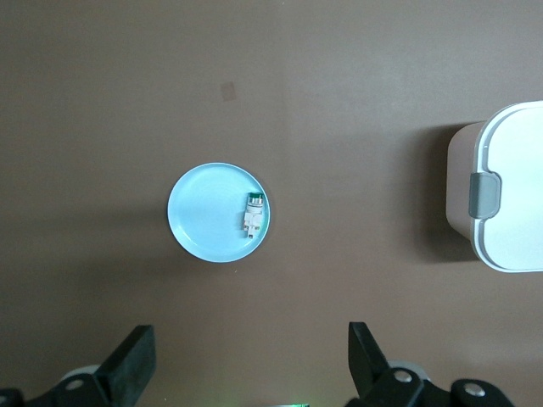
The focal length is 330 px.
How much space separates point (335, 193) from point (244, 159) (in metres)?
0.176

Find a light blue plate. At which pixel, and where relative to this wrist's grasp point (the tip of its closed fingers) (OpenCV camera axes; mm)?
(204, 216), offset (-119, -45, 444)

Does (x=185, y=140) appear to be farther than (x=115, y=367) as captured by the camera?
Yes

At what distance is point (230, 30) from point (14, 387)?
2.730 feet

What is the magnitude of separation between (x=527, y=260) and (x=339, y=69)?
0.411 m

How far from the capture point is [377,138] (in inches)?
22.97

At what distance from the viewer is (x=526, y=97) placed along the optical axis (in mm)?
568

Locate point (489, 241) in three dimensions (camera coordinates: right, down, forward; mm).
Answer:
(304, 48, 459)

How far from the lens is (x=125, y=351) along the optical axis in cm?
12.5

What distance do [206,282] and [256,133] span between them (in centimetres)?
30.0

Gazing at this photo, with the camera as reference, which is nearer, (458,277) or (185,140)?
(185,140)

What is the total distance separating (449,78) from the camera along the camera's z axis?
56.3 cm

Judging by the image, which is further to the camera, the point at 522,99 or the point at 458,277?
the point at 458,277

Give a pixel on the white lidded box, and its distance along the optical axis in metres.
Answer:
(512, 195), 0.444 metres

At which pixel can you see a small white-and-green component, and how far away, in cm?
[254,215], 57.7 cm

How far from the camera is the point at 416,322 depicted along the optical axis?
2.144ft

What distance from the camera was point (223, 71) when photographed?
0.562m

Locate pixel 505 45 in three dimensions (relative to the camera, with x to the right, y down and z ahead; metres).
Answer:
(0.391, -0.274, 0.552)

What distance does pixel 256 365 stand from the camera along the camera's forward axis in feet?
2.210

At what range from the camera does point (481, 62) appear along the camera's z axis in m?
0.557
